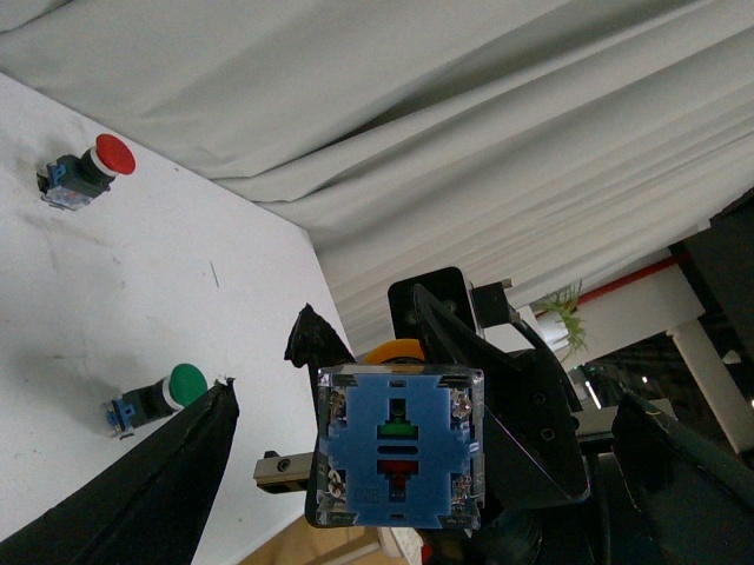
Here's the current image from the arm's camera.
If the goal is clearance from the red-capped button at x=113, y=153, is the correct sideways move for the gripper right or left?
right
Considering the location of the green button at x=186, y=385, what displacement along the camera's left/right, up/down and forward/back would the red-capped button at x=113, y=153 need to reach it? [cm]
7.6 to the right; 19.1 down; 3.2 back
